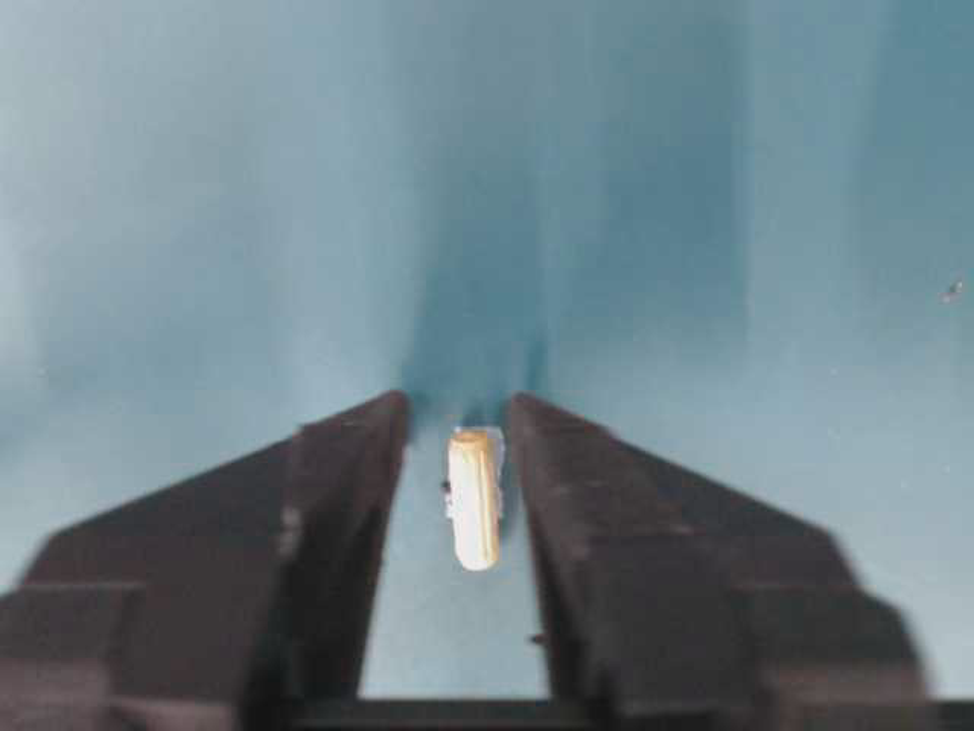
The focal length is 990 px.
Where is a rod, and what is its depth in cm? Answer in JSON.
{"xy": [474, 497], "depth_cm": 14.2}
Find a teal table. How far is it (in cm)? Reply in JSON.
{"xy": [731, 230], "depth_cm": 14.2}
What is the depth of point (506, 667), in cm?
16.3
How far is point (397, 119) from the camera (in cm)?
13.7
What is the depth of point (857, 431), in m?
0.151
